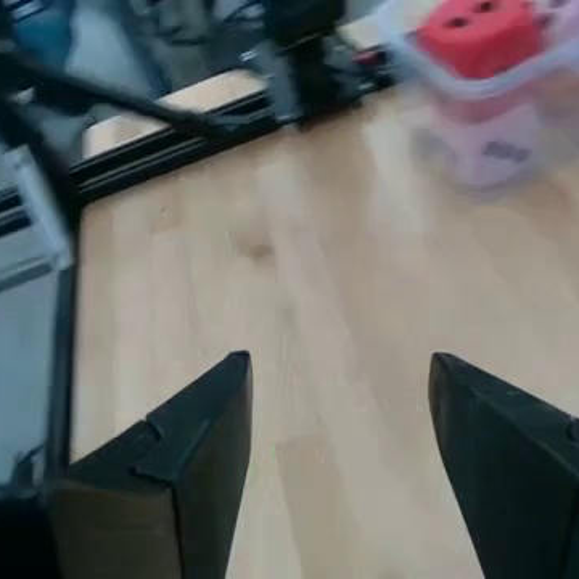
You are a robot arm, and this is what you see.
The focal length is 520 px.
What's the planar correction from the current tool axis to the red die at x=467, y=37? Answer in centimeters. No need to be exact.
Move the gripper 12 centimeters right and 10 centimeters up.
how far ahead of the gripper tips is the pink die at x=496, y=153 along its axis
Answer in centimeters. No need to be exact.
Estimated 41 centimeters.
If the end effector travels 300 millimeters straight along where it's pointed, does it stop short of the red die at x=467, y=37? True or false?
true
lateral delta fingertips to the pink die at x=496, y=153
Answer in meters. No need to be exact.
0.18 meters right or so.
